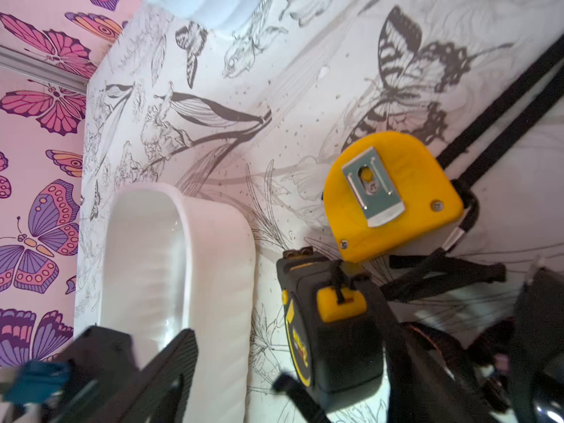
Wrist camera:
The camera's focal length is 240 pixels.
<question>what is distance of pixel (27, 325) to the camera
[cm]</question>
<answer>59.0 cm</answer>
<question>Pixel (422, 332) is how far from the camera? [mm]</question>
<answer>106 mm</answer>
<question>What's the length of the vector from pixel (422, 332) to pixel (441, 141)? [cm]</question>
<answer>8.6 cm</answer>
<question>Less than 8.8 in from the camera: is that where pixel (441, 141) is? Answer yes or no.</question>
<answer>Yes</answer>
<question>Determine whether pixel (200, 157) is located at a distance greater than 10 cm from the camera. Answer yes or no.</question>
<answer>Yes</answer>
